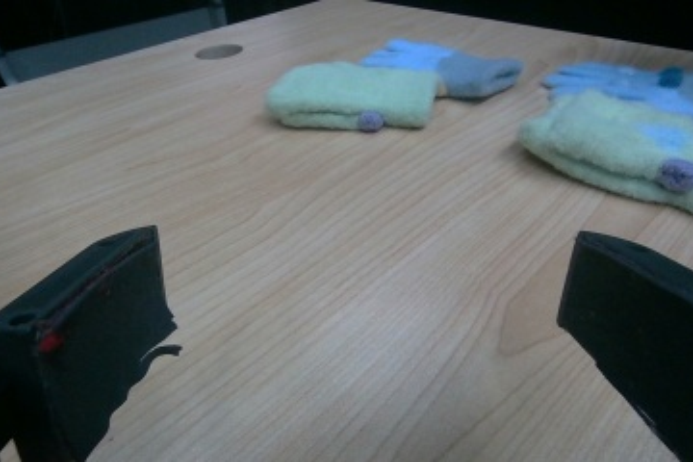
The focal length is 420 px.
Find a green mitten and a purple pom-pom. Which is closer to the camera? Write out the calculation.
Green mitten: pixel (328, 95), depth ~ 27.4 cm
Purple pom-pom: pixel (678, 178), depth ~ 18.8 cm
Compare the depths: 18.8 < 27.4
Closer: purple pom-pom
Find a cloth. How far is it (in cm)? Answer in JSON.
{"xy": [478, 77], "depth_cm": 28.9}
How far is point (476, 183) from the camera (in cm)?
22.1
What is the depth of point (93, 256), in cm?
7.5
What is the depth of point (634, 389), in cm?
7.4
